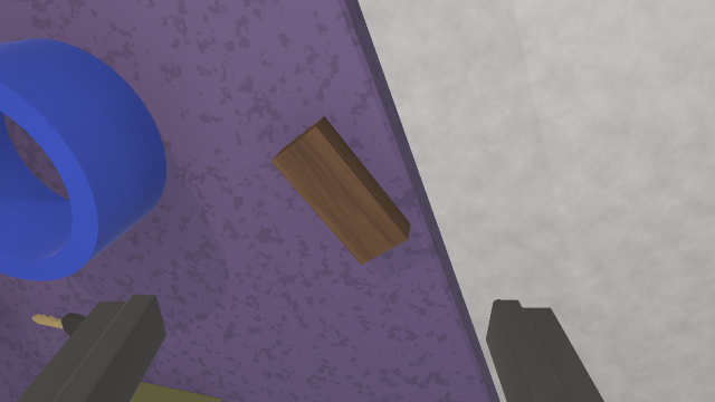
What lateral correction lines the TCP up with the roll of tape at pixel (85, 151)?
95 mm left, approximately.

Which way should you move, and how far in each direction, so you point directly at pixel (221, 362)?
Move 79 mm left and 131 mm down.

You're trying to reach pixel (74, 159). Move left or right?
Confirmed: left.

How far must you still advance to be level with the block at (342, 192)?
Looks like 70 mm.

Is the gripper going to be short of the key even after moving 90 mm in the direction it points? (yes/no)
Yes

